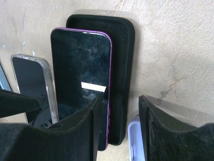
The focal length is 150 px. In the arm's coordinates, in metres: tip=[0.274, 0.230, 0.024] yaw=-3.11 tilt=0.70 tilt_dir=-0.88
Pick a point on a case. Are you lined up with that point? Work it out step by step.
Case: pixel (123, 67)
Spot straight below the gripper: (122, 95)
Offset right in the image ~ 0.000 m
Offset up in the image ~ 0.031 m
Image right, in the arm's axes = (cos(yaw), sin(yaw)) = (cos(-3.11), sin(-3.11)) = (-1.000, -0.032)
Image up, in the arm's axes = (-sin(yaw), cos(yaw)) = (0.032, -1.000)
Move = offset right * image right + offset up * image up = 0.000 * (-1.000, -0.032) + 0.031 * (0.032, -1.000) = (0.001, -0.031) m
Target = tip + move = (0.274, 0.230) + (0.001, -0.031) = (0.275, 0.199) m
Length of the move = sqrt(0.001**2 + (-0.031)**2) = 0.031 m
Lined up (within 0.02 m)? 0.031 >= 0.02, so no
